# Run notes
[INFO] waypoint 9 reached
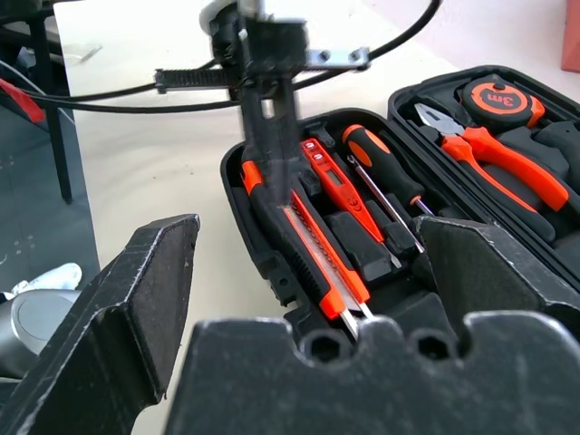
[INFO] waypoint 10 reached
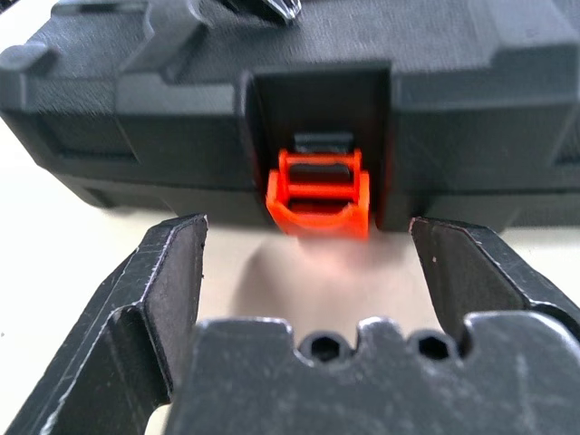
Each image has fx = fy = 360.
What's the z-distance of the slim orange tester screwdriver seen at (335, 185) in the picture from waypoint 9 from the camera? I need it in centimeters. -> 25
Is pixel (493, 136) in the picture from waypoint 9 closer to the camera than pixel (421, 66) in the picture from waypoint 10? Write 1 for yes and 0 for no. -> 0
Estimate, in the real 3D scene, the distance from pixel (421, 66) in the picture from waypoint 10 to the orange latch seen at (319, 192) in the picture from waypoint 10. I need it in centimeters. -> 4
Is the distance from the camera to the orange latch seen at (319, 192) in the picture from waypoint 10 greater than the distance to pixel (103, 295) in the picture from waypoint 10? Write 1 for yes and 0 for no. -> 1
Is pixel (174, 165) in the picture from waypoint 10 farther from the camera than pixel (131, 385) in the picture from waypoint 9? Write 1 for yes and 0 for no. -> 1
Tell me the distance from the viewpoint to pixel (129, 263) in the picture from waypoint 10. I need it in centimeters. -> 7
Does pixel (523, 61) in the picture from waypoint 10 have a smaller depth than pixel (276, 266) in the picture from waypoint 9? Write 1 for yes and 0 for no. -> 1
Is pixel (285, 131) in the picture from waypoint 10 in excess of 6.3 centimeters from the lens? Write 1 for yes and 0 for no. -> 1
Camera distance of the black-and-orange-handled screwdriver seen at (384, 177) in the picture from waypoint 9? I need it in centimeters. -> 26
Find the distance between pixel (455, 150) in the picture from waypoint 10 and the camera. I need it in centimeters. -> 9
